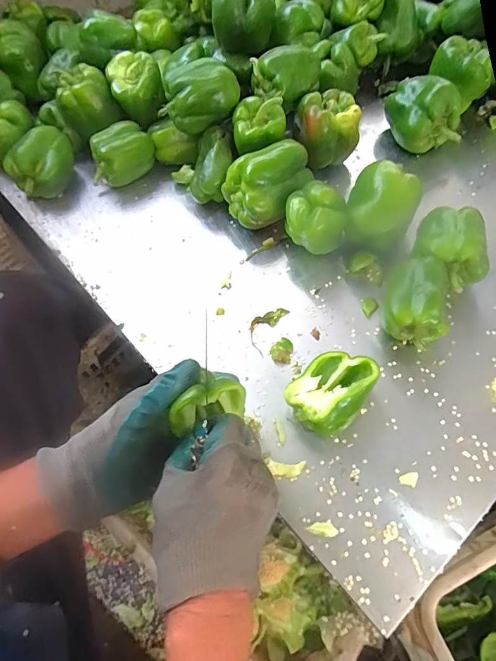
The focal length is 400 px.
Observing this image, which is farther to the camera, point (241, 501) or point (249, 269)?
point (249, 269)

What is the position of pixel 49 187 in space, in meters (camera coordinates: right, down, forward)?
(-0.306, -0.220, 0.617)

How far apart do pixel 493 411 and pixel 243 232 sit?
39.7cm

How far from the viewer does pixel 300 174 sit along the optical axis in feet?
1.862

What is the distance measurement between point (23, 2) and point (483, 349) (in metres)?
0.977

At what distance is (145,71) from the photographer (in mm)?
601

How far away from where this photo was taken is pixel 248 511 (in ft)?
0.961

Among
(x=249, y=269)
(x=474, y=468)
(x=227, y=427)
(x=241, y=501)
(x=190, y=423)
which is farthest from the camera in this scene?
(x=249, y=269)

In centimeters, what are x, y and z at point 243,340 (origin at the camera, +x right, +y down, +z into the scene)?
(-0.5, 1.2, 50.3)

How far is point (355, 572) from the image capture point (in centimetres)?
37.4

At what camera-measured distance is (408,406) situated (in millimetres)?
450

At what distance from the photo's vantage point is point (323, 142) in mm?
584

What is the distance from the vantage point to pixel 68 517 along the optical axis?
0.331 m

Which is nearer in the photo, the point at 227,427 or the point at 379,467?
the point at 227,427

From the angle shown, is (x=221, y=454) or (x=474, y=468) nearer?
(x=221, y=454)

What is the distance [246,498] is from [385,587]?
0.185 m

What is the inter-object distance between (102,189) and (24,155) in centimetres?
11.4

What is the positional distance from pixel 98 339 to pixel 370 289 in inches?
15.80

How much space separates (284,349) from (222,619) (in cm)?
28.9

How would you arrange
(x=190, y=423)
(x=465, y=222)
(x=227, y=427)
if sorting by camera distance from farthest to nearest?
(x=465, y=222)
(x=190, y=423)
(x=227, y=427)

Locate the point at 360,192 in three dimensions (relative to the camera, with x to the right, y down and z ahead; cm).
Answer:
(14.6, -17.8, 51.7)

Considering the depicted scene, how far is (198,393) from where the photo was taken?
1.118ft

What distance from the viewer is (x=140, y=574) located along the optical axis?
710 mm
